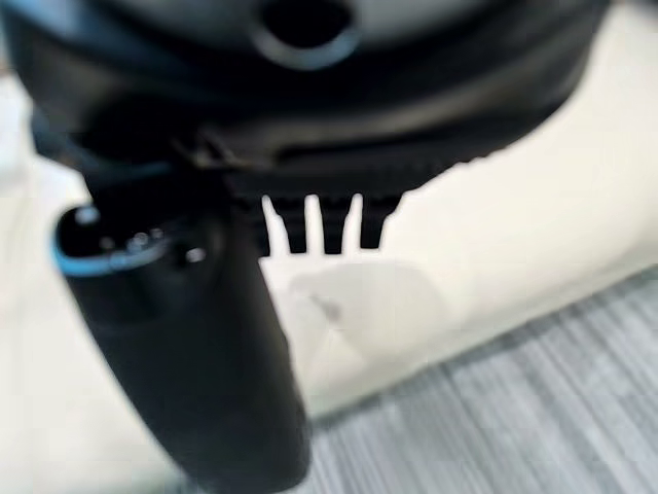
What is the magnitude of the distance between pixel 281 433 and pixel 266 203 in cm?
18.4

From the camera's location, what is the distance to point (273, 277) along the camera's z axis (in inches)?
9.54

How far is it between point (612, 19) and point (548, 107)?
14.87 inches

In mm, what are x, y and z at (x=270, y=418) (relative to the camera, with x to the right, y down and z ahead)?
(-13, 37, 71)

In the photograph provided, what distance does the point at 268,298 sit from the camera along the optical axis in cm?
7.1

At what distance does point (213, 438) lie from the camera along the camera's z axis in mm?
67

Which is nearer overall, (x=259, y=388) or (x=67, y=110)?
(x=67, y=110)

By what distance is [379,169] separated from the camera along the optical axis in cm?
6.1

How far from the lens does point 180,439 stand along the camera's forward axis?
0.066 m

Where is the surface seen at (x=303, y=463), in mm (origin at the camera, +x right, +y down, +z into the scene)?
(-7, 58, 88)

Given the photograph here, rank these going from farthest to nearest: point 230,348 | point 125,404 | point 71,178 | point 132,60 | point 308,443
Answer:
point 71,178 > point 125,404 > point 308,443 > point 230,348 > point 132,60

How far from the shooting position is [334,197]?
74mm

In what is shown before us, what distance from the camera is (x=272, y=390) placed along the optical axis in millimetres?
70

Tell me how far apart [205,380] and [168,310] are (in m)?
0.017

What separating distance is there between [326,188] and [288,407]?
52 millimetres

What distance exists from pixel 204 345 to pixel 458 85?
0.196ft

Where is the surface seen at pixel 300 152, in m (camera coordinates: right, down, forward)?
(-0.005, -0.019, 0.056)

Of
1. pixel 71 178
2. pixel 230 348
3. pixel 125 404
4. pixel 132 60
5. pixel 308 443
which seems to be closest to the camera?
pixel 132 60

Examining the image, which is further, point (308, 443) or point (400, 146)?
point (308, 443)

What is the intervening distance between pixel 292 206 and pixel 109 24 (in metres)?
0.071

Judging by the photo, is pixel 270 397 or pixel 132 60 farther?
pixel 270 397

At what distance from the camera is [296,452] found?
0.082 meters

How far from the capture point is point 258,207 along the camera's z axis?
0.089 m
